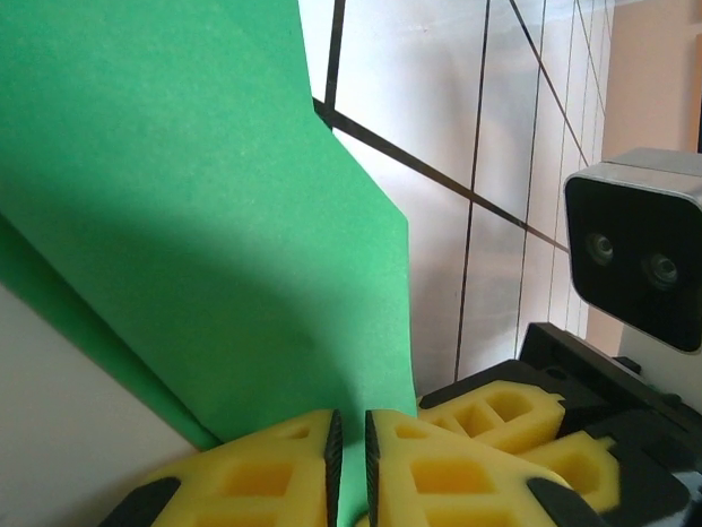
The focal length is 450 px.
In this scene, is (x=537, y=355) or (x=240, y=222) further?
(x=537, y=355)

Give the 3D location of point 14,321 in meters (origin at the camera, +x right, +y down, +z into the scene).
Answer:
(-0.041, 0.007, 0.053)

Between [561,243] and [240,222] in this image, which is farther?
[561,243]

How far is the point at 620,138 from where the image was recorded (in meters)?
0.650

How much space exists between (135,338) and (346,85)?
0.075 m

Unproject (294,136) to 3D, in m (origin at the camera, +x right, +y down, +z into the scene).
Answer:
(-0.010, -0.023, 0.080)

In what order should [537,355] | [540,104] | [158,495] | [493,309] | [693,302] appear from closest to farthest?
1. [158,495]
2. [693,302]
3. [537,355]
4. [493,309]
5. [540,104]

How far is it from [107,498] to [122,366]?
0.063ft

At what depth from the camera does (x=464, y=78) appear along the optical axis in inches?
6.66

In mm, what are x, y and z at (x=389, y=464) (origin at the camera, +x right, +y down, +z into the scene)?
(6, 31, 68)

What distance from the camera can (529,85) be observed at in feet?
0.825

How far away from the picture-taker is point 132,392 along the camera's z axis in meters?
0.067

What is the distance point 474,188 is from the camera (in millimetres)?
186

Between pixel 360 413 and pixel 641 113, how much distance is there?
724 millimetres

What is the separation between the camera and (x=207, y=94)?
0.067m

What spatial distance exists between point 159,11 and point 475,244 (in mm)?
156

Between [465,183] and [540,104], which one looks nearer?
[465,183]

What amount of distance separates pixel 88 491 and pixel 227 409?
24 millimetres

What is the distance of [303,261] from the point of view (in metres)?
0.084

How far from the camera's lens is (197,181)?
66 millimetres

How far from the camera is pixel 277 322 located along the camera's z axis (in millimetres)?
82

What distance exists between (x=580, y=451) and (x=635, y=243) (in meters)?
0.052

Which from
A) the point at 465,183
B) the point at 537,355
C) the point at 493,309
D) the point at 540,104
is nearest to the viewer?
the point at 537,355
